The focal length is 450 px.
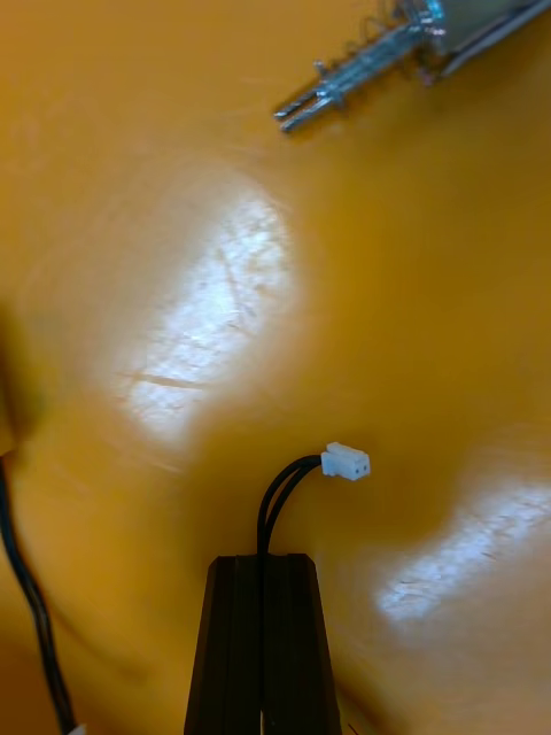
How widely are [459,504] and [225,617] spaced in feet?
0.170

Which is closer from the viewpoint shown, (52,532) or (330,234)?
(330,234)

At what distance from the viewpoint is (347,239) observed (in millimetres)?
82

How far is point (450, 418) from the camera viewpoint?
8.8 centimetres

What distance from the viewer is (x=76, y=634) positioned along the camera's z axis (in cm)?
11.9

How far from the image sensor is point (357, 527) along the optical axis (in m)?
0.098

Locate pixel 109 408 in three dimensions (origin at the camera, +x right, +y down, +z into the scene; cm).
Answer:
(-3.4, 1.1, 9.9)

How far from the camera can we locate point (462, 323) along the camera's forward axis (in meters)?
0.083

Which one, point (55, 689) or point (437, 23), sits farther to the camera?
point (55, 689)

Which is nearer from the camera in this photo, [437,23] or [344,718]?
[437,23]

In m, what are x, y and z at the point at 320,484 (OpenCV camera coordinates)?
(0.012, 0.027, 0.096)

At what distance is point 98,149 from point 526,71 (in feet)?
0.246

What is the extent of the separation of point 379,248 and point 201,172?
1.40 inches

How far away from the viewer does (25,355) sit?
99 millimetres

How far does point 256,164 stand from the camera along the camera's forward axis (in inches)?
3.20

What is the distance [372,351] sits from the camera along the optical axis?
0.087 metres

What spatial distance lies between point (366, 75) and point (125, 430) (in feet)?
0.268
